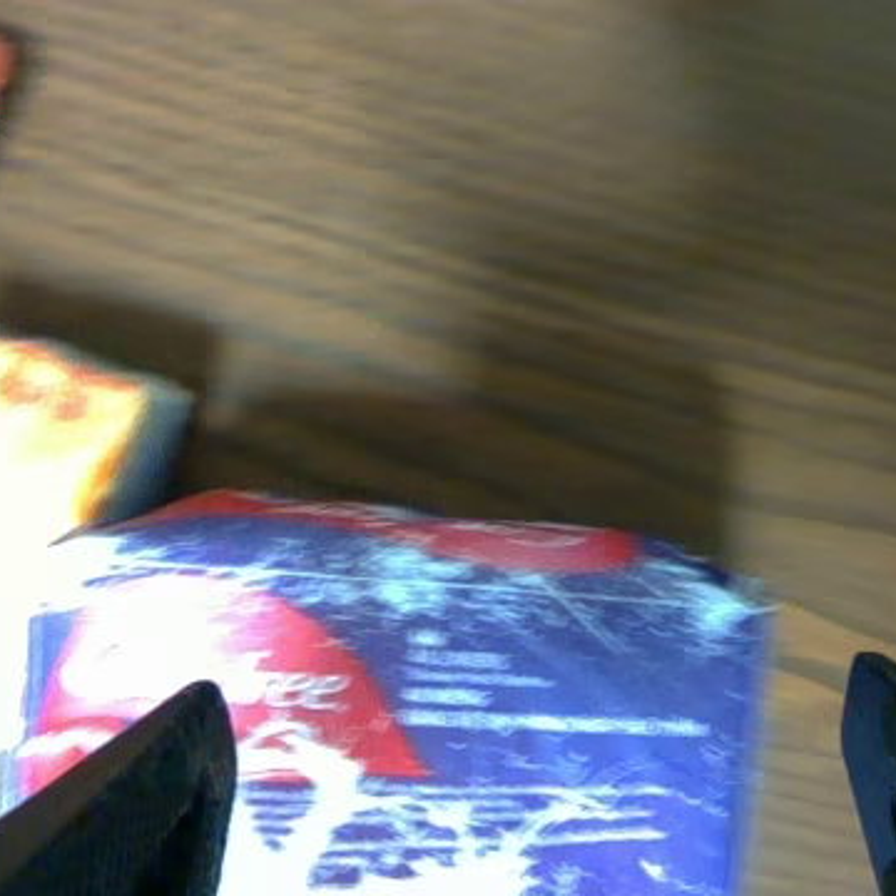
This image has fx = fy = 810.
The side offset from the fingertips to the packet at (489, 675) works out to 4 mm left.
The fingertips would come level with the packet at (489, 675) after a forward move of 26 mm.
